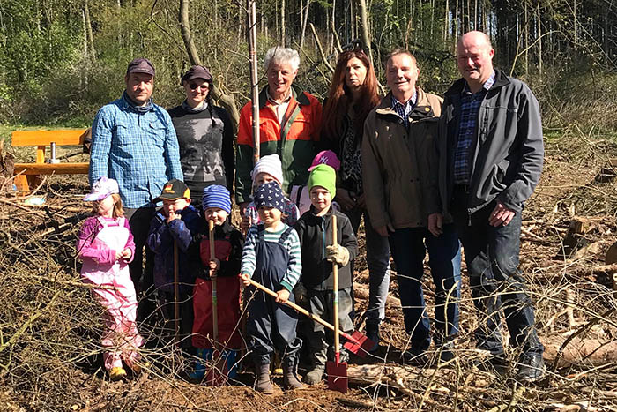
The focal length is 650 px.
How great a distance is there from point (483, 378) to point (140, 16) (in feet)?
90.9

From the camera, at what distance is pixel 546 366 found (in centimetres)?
396

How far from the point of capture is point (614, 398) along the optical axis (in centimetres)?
289

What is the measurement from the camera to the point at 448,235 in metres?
4.12

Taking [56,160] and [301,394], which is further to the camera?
[56,160]

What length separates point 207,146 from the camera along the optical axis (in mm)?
4676

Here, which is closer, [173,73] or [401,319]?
[401,319]

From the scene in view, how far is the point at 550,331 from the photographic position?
12.9ft

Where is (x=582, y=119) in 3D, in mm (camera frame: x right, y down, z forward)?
(5529, -1745, 13148)

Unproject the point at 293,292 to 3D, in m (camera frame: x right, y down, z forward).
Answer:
(-0.09, 0.55, 4.11)

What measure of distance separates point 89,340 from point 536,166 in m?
2.71

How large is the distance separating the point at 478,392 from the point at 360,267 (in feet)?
10.1

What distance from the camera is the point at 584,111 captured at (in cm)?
1357

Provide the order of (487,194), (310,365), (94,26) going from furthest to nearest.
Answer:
(94,26), (310,365), (487,194)

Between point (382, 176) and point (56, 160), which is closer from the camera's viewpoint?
point (382, 176)

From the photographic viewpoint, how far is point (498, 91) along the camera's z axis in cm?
363

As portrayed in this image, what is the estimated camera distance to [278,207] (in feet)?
13.0

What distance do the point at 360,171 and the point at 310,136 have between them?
0.43 metres

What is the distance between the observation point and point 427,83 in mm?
14219

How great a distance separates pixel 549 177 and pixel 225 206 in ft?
17.0

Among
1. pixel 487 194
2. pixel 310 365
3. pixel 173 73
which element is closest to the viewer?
pixel 487 194

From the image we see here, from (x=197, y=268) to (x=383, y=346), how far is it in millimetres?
1469

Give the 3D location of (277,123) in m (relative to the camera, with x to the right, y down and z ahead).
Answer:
(-0.21, -0.57, 4.47)
